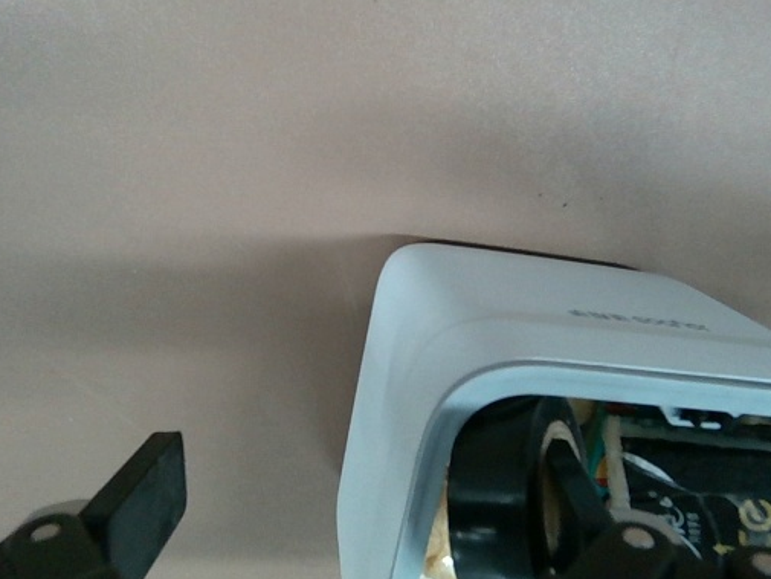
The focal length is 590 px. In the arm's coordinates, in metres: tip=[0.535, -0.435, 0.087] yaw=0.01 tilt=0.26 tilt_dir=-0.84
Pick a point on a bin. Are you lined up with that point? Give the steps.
Bin: pixel (408, 382)
Going straight down, the gripper lands at: (332, 337)
Offset right in the image ≈ 0.015 m
Offset up in the image ≈ 0.024 m (measured parallel to the ground, though from here the point appears below the landing spot)
Image right, in the arm's axes = (cos(yaw), sin(yaw)) = (cos(0.01), sin(0.01)) = (1.000, 0.010)
Image up, in the arm's axes = (-sin(yaw), cos(yaw)) = (-0.010, 1.000)
Move = offset right * image right + offset up * image up = 0.015 * (1.000, 0.010) + 0.024 * (-0.010, 1.000) = (0.015, 0.024) m
Goal = tip + move = (0.535, -0.435) + (0.015, 0.024) = (0.550, -0.411) m
Length of the move = sqrt(0.015^2 + 0.024^2) = 0.028 m
Lined up (within 0.02 m)? 0.028 >= 0.02, so no
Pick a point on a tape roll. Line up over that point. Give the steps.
Tape roll: pixel (500, 509)
Going straight down, the gripper lands at: (332, 337)
Offset right in the image ≈ 0.029 m
Offset up in the image ≈ 0.010 m (measured parallel to the ground, though from here the point appears below the landing spot)
Image right, in the arm's axes = (cos(yaw), sin(yaw)) = (cos(0.01), sin(0.01)) = (1.000, 0.010)
Image up, in the arm's axes = (-sin(yaw), cos(yaw)) = (-0.010, 1.000)
Move = offset right * image right + offset up * image up = 0.029 * (1.000, 0.010) + 0.010 * (-0.010, 1.000) = (0.029, 0.010) m
Goal = tip + move = (0.535, -0.435) + (0.029, 0.010) = (0.564, -0.425) m
Length of the move = sqrt(0.029^2 + 0.010^2) = 0.031 m
Already lined up (within 0.02 m)? 0.031 >= 0.02, so no
